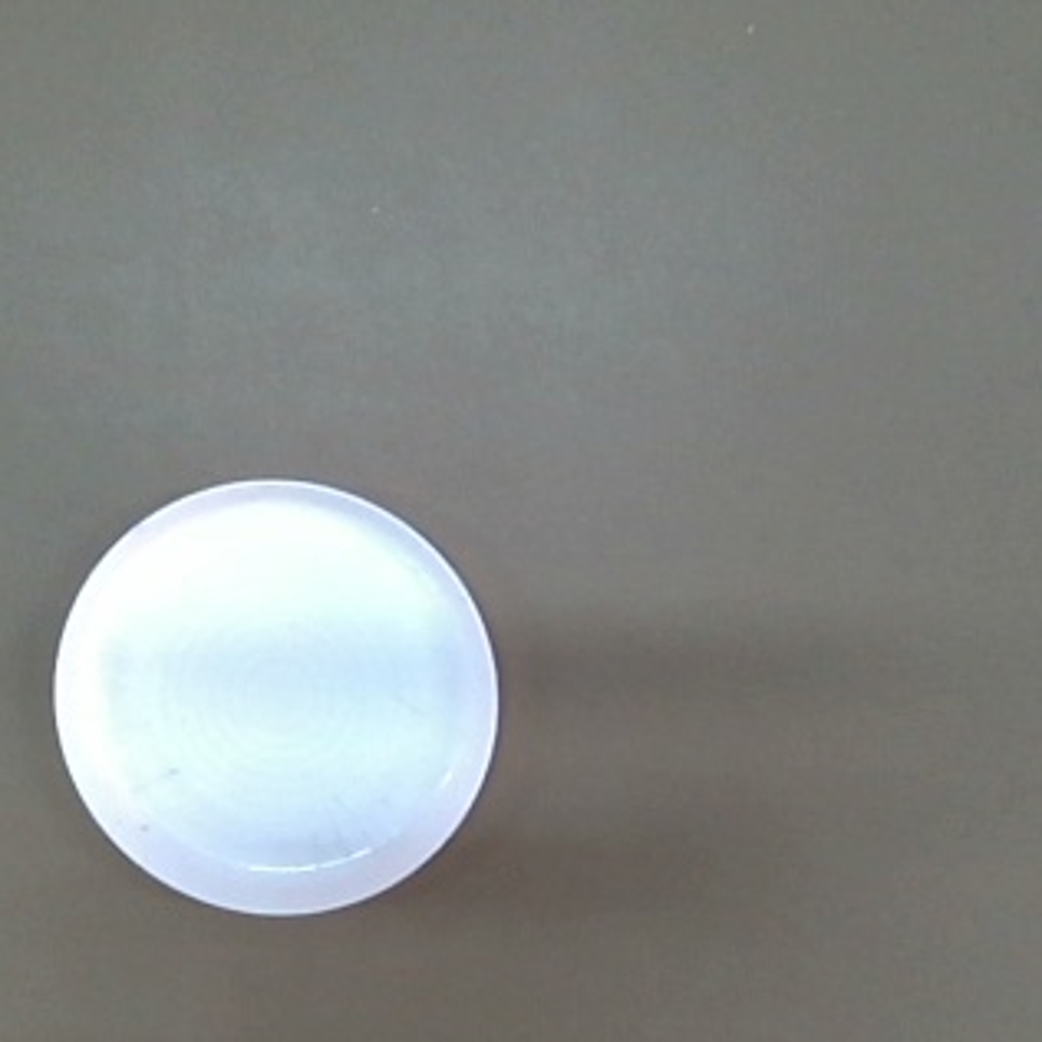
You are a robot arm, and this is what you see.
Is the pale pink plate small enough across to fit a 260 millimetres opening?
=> Yep
